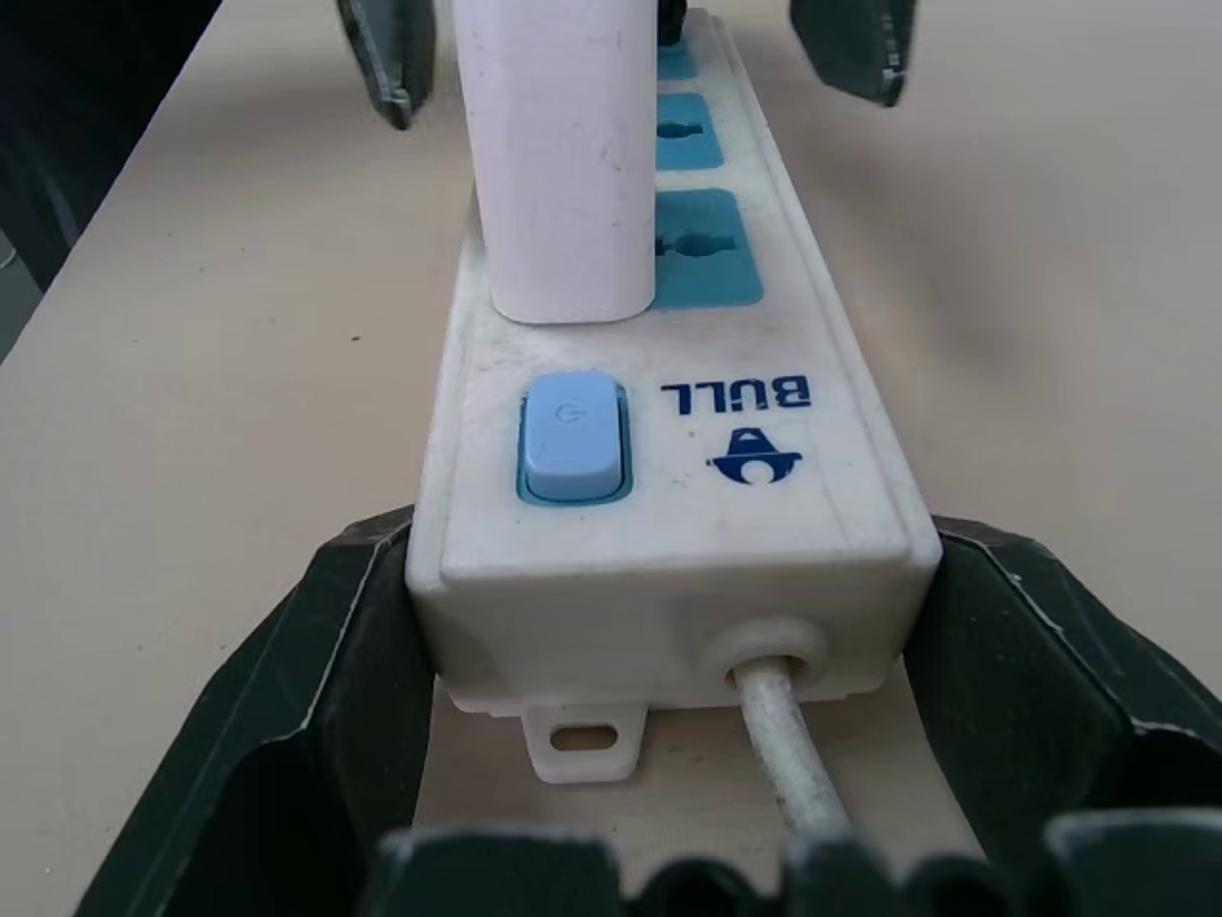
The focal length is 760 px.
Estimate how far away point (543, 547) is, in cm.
7.7
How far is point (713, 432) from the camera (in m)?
0.086
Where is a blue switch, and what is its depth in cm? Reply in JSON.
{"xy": [569, 415], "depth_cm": 8.5}
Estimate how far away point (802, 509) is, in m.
0.078
